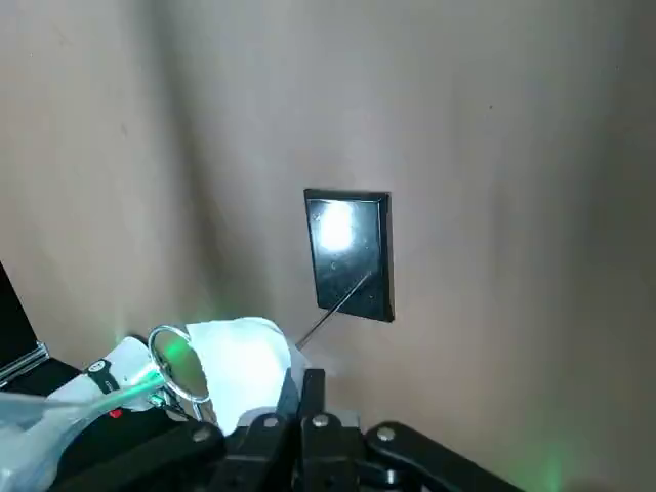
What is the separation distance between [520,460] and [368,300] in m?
0.345

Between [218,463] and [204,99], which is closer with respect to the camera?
[218,463]

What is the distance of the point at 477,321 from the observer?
556mm

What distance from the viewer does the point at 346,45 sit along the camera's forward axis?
491mm

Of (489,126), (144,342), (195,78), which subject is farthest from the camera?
(144,342)

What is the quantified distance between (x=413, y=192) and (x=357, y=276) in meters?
0.160

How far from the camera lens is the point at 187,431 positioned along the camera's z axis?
101 mm

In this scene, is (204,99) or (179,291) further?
(179,291)

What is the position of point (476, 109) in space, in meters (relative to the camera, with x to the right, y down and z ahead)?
(0.167, -0.158, 0.450)

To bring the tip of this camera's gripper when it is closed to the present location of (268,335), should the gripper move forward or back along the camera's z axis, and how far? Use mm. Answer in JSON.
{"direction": "forward", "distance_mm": 23}

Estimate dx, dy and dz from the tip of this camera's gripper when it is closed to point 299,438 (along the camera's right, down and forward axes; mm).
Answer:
(0, 1, -39)

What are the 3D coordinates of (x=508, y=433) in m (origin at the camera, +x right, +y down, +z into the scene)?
(0.276, 0.285, 0.605)

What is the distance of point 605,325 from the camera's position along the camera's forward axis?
476 mm

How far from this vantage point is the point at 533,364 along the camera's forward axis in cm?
54.1

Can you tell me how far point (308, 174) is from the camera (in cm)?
59.5

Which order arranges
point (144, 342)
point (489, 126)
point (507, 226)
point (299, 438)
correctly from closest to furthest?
1. point (299, 438)
2. point (489, 126)
3. point (507, 226)
4. point (144, 342)

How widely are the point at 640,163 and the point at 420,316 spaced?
0.326 m

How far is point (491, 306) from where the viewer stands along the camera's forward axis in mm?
537

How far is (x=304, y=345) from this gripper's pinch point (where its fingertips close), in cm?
60.6

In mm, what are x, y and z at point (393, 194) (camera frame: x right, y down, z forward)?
(87, -73, 541)

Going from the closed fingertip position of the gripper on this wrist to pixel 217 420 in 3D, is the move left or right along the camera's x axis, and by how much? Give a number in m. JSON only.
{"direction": "left", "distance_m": 0.036}

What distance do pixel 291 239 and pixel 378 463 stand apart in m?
0.570

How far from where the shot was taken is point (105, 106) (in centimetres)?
75.3

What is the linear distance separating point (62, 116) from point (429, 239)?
802mm

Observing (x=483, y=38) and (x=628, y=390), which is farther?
(x=628, y=390)

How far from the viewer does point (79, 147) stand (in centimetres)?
84.3

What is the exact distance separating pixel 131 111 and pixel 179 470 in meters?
0.771
